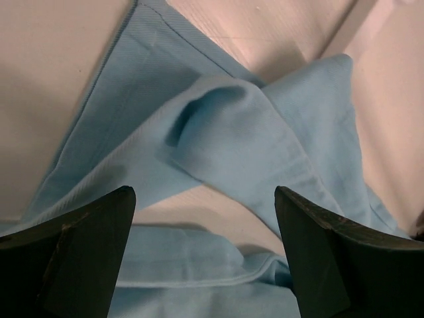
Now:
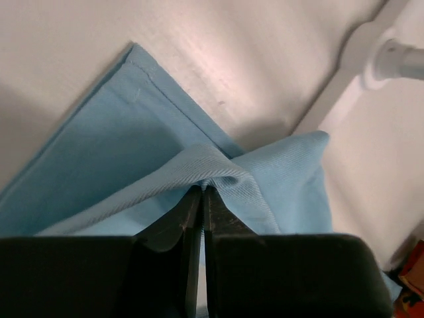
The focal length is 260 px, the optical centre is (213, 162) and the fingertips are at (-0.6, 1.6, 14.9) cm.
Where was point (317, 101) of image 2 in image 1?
[347, 19]
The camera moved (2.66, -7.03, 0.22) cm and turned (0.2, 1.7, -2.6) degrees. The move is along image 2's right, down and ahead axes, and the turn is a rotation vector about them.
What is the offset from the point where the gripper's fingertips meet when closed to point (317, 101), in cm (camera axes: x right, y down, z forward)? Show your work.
Match in image 1: (347, 19)
Lens distortion: small
With the camera's turn undone = (347, 19) rotated by (-0.2, -1.7, 2.6) degrees = (343, 28)
Parallax in y = 28 − 101 = -73 px
Pixels from centre = 28 − 162 = -134 px
Depth = (focal length × move down − pixels from centre × move ahead) / parallax = (260 × (-7.03) − (-134) × 0.22) / (-73) = (-1827.8 − (-29.48)) / (-73) = -1798.32 / (-73) = 24.6 cm
Right of the camera = (x − centre x) × depth / focal length = (317 − 213) × 24.6 / 260 = 9.8 cm
Down from the camera = (y − centre y) × depth / focal length = (101 − 162) × 24.6 / 260 = -5.8 cm
Offset = (right, down, depth) − fingertips = (9.8, -5.8, 24.6) − (-0.6, 1.6, 14.9) = (10.4, -7.4, 9.7) cm
Between the fingers? no
